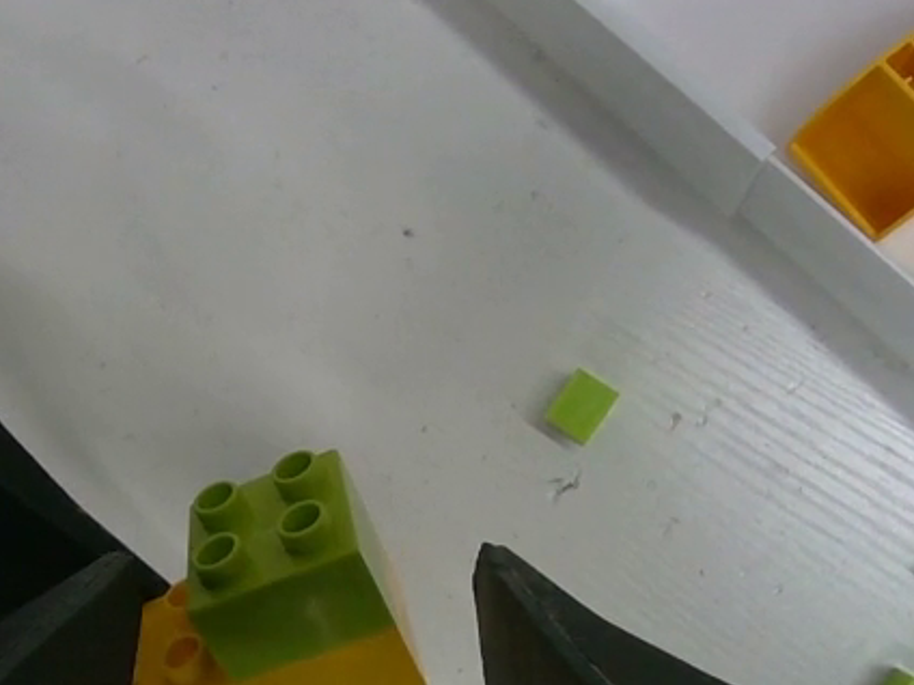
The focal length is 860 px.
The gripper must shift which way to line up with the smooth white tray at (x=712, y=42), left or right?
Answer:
right
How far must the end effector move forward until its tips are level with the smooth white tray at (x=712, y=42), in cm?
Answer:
15.1 centimeters
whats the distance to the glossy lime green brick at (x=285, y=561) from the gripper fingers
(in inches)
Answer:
0.3 inches
